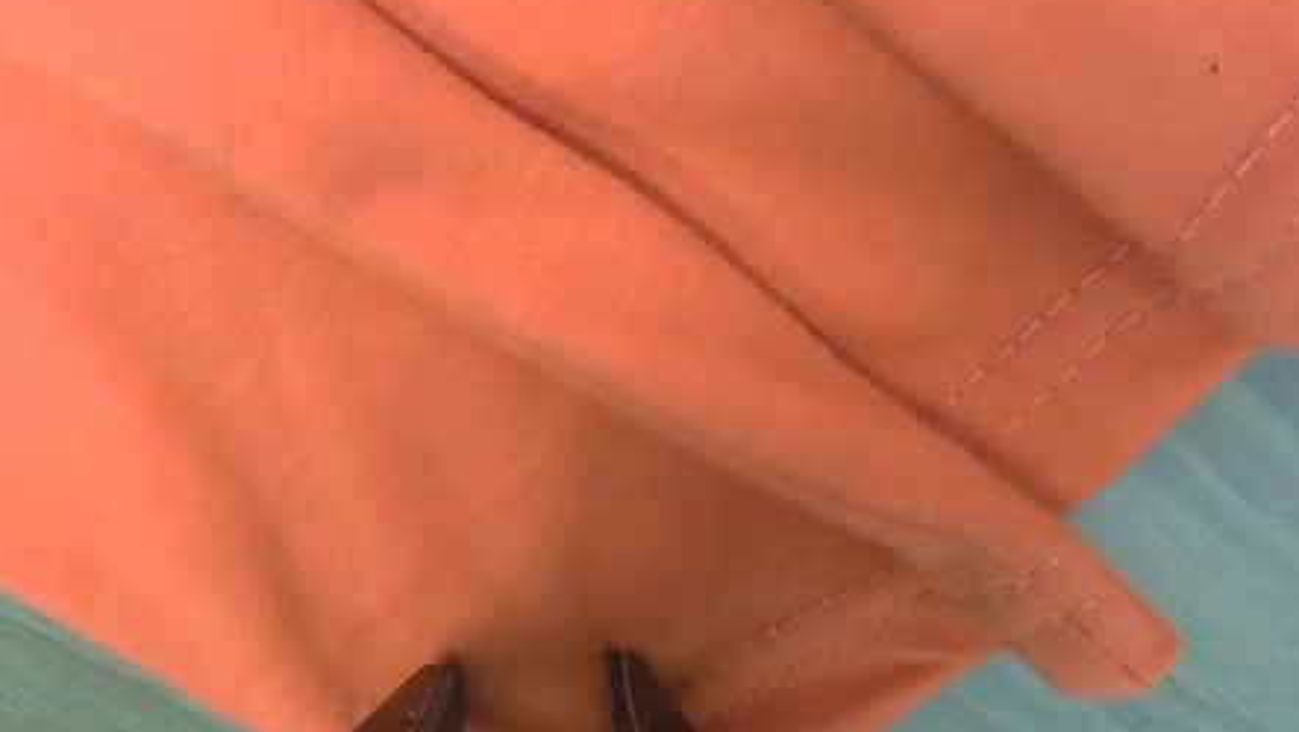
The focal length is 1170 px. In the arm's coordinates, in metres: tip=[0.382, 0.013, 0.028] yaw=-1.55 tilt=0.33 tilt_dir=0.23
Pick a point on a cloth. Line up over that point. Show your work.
Cloth: pixel (345, 251)
Spot straight below the gripper: (529, 682)
Error right in the image ~ -0.016 m
Error up in the image ~ 0.057 m
Image right, in the arm's axes = (cos(yaw), sin(yaw)) = (cos(-1.55), sin(-1.55)) = (0.021, -1.000)
Image up, in the arm's axes = (-sin(yaw), cos(yaw)) = (1.000, 0.021)
Move = error right * image right + error up * image up = -0.016 * (0.021, -1.000) + 0.057 * (1.000, 0.021) = (0.057, 0.017) m
Goal = tip + move = (0.382, 0.013) + (0.057, 0.017) = (0.439, 0.030) m
Distance to move = sqrt(0.057**2 + 0.017**2) = 0.059 m
Lined up to begin with (within 0.02 m)? 0.059 >= 0.02, so no
